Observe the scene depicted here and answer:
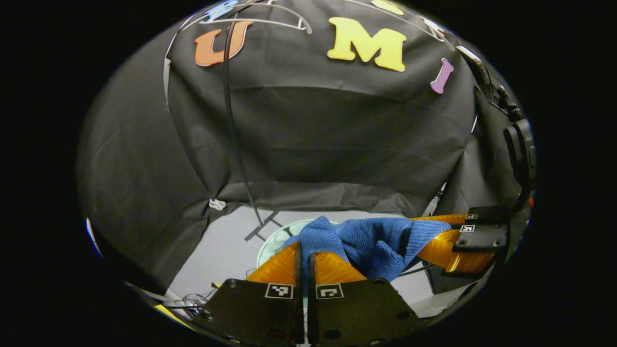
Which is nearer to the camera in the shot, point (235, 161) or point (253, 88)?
point (253, 88)

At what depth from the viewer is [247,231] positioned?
2.829 ft

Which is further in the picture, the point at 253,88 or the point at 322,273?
the point at 253,88

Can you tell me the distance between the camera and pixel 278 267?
0.094 metres

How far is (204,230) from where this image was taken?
2.754ft

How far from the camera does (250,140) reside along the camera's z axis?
595 millimetres

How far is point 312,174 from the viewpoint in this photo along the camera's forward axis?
0.775 m

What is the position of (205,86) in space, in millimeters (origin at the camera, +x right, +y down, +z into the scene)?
(-414, -410, 413)

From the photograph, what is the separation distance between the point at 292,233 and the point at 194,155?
66.0 cm

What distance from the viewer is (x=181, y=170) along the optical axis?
0.602 m

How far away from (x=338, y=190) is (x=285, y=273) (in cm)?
81.8

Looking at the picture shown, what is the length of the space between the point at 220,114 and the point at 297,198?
676 millimetres

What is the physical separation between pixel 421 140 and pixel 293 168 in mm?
675

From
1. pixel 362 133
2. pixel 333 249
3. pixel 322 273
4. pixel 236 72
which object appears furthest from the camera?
pixel 362 133

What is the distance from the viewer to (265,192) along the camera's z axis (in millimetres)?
878

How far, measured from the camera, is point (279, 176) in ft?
2.531

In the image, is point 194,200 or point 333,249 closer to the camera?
point 333,249

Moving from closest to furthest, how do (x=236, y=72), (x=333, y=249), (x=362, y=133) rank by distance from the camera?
(x=333, y=249), (x=236, y=72), (x=362, y=133)

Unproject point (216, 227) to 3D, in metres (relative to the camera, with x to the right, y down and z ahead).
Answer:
(-0.628, 0.398, 0.869)

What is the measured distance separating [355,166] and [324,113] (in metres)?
0.353

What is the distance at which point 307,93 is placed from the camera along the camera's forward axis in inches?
18.03

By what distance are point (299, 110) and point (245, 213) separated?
82.0 cm

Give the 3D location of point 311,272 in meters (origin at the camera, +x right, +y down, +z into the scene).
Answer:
(0.002, 0.075, 0.087)
